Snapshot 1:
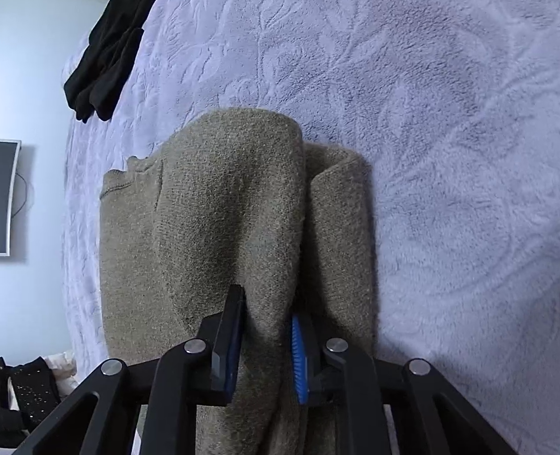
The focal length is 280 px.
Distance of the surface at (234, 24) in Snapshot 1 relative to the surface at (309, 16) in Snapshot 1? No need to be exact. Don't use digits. Seventy-six millimetres.
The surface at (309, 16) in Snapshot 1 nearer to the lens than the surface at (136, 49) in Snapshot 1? Yes.
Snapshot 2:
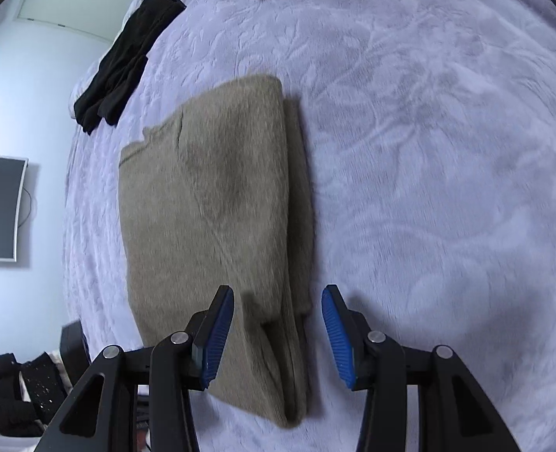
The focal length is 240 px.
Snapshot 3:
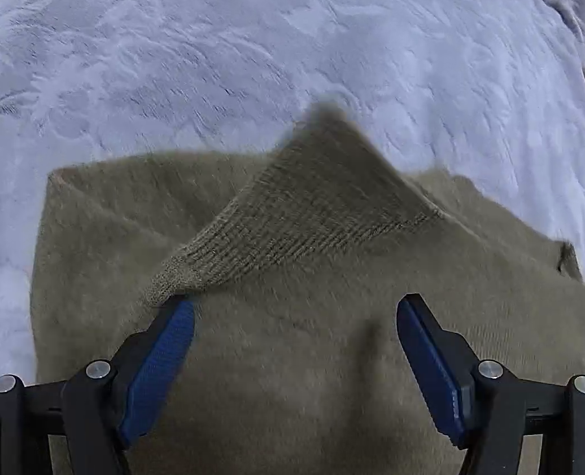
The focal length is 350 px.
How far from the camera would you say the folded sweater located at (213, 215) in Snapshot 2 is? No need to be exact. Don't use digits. One hundred fifty-six millimetres.
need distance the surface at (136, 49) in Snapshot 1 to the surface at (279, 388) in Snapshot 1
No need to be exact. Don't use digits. Four hundred ninety-five millimetres.
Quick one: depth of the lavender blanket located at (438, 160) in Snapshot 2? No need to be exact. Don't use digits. One hundred five millimetres.
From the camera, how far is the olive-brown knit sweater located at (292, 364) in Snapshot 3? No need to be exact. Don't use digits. One hundred twenty-seven millimetres.
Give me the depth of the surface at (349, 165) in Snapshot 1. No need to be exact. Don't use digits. One hundred one millimetres.
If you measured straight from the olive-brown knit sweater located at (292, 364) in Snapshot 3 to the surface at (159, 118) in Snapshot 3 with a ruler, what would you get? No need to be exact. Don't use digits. One hundred twenty-three millimetres.
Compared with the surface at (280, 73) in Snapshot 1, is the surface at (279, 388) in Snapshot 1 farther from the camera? No.
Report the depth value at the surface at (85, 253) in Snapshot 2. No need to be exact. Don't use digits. Four hundred fifteen millimetres.
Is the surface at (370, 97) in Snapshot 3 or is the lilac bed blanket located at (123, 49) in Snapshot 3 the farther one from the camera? The surface at (370, 97) in Snapshot 3.
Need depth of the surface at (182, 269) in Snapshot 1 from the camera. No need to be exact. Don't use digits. One hundred fifteen millimetres.
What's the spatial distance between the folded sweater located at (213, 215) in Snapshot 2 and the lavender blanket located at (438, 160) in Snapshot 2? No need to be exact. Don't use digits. One hundred forty-three millimetres.
